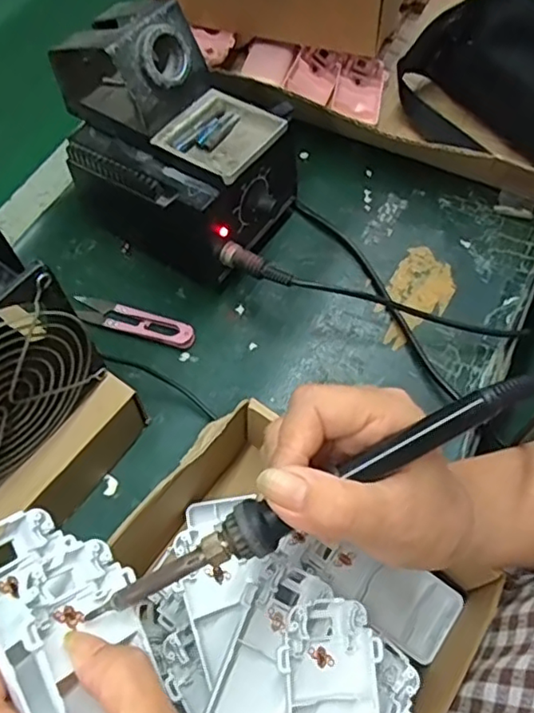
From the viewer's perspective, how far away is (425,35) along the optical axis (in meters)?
0.535

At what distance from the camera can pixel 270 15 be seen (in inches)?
21.81

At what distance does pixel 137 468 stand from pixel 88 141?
246 mm

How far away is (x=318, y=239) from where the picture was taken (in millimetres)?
513

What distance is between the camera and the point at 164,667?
0.969ft

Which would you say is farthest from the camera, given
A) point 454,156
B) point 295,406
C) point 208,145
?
point 454,156

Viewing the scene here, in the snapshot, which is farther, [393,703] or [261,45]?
[261,45]

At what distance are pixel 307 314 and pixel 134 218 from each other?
172mm

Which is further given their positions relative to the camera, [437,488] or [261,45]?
[261,45]

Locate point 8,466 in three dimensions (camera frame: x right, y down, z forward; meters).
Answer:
(-0.154, 0.065, 0.353)

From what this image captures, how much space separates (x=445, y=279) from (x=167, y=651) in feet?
1.140

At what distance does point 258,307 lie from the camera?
1.571ft

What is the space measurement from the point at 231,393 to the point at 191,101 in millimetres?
214

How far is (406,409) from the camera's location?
25.1 centimetres

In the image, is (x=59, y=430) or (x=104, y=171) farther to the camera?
(x=104, y=171)

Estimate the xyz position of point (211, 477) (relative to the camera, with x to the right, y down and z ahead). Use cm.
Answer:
(-3.6, 7.9, 38.9)

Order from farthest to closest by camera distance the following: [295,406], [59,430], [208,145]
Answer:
[208,145]
[59,430]
[295,406]

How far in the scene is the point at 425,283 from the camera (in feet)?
1.603

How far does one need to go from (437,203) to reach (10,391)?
391 mm

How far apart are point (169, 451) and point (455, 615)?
0.208 meters

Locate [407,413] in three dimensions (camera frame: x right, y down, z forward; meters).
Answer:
(0.059, 0.024, 0.251)

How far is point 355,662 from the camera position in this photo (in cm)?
29.0

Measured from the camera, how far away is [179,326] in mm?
458
